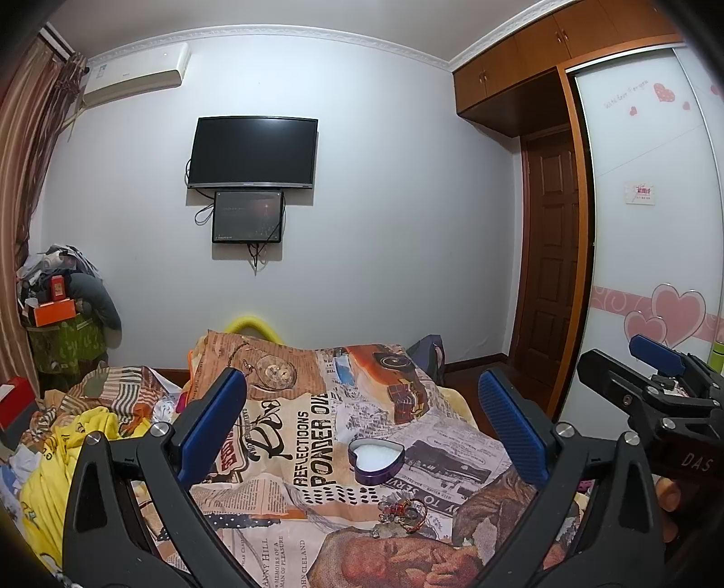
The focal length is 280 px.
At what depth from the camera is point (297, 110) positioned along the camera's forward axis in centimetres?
141.1

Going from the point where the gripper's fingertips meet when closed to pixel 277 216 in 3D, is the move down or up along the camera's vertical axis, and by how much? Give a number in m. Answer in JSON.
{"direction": "up", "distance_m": 0.442}

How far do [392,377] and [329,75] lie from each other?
1818 mm

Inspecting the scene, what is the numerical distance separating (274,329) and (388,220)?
0.970m

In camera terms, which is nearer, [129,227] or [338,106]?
[129,227]

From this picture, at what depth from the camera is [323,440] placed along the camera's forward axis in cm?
48.2

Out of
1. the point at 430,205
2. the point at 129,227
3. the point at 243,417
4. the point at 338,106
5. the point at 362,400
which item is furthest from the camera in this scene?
the point at 430,205

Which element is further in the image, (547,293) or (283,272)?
(547,293)

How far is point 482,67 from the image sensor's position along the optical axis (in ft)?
4.424

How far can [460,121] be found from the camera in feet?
5.827

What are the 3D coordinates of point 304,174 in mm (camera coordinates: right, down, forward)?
(-326, -658, 1442)

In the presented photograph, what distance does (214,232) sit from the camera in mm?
1324

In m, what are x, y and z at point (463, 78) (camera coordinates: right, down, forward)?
(0.777, -1.655, 1.579)

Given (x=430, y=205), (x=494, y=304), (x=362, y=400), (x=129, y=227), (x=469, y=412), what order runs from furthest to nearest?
1. (x=494, y=304)
2. (x=430, y=205)
3. (x=129, y=227)
4. (x=469, y=412)
5. (x=362, y=400)

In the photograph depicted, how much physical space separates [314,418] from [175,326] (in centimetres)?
131.3

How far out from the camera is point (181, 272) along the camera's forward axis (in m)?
1.349

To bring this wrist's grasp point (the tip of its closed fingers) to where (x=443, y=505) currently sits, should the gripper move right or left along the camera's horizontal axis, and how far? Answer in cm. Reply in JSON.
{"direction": "right", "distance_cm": 12.0}

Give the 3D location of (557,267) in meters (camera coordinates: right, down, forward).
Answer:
(1.446, -0.182, 1.699)

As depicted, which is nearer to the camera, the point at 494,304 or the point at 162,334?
the point at 162,334

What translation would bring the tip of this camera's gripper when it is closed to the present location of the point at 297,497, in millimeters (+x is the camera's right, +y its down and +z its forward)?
(-96, 267, 187)

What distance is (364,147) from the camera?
1585 millimetres

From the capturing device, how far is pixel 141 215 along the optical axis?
1204 millimetres

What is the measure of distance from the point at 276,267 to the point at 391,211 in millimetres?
786

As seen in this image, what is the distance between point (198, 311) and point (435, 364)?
1.464 m

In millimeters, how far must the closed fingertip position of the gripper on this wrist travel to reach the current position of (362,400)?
581

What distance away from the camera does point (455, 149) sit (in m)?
1.796

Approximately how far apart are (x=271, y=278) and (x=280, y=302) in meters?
0.151
